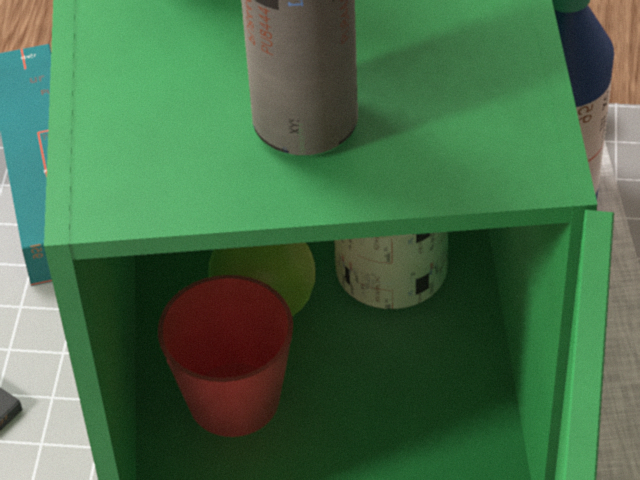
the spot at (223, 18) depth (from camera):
98.2 centimeters
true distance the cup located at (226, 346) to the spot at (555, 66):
33.5 centimeters
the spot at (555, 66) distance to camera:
94.8 centimeters
